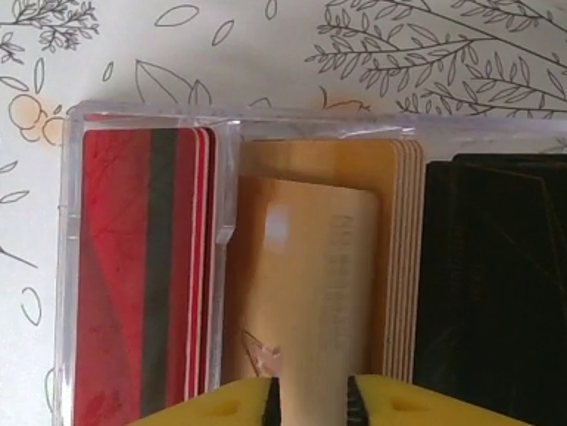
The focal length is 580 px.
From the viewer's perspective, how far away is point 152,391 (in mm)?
129

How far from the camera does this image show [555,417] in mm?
95

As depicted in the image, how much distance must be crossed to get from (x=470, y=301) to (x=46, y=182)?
118 mm

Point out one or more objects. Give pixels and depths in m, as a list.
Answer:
- tan card (311, 258): 0.112 m

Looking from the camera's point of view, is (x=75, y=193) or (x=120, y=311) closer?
(x=120, y=311)

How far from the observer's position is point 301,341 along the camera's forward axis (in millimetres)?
114

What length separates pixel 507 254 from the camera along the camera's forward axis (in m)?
0.104

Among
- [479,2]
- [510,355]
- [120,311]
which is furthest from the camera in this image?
[479,2]

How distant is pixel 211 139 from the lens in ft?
0.372

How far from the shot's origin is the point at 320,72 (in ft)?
0.527

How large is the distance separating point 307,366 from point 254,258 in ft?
0.085

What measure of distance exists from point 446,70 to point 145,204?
92mm

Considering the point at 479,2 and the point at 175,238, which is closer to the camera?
the point at 175,238

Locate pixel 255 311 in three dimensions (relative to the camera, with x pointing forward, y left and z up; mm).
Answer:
(124, 6, -21)

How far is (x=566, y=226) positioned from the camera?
0.094 metres

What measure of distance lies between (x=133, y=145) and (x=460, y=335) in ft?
0.266

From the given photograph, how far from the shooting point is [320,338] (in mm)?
111

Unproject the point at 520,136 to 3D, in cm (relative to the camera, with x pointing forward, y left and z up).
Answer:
(16.2, -6.9, 2.2)
